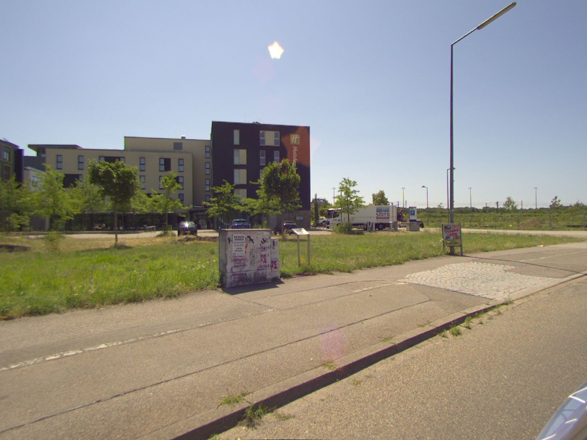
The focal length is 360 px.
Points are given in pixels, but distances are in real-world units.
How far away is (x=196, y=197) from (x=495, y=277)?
205 feet

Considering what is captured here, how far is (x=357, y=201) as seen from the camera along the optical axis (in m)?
39.3

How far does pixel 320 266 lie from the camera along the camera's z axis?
30.9 ft

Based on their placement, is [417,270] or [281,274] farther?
[417,270]

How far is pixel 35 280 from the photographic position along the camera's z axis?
8.44 m

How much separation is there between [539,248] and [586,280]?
888cm

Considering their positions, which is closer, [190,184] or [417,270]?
[417,270]

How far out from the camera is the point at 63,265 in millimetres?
10826

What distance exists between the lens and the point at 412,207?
46.3m

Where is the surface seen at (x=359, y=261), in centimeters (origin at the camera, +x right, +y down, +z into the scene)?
(189, 114, 1056)

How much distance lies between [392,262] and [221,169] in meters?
47.2

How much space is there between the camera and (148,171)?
204ft

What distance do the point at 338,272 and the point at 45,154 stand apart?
214 ft

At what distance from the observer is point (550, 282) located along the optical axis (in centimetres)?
846

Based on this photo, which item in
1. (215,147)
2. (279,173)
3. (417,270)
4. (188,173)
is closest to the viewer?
(417,270)

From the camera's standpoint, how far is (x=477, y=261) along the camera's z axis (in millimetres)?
11815

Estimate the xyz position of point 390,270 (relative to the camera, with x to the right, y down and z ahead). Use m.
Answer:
(2.65, 1.32, 9.97)

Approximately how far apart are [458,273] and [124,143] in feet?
217

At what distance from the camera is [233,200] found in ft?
169

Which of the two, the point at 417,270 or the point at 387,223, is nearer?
the point at 417,270

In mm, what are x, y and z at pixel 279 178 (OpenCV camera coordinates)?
(-1064, -3029, 27114)

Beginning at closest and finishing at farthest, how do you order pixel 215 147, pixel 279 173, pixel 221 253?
1. pixel 221 253
2. pixel 279 173
3. pixel 215 147

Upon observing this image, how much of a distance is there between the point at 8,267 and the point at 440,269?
12.4 meters
